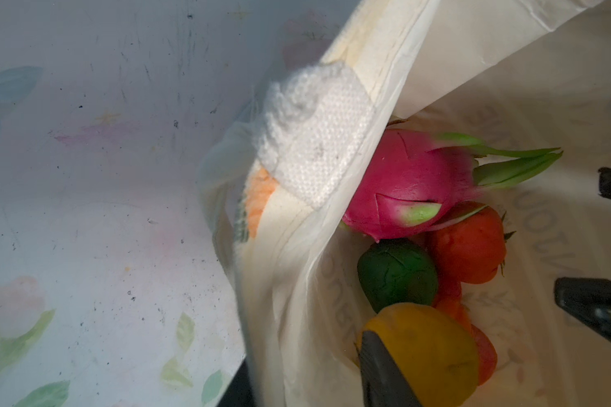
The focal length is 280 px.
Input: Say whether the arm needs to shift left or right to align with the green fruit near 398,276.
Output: Right
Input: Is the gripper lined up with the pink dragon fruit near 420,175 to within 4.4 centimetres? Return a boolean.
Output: False
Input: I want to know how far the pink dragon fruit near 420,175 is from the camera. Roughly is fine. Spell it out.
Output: Nineteen centimetres
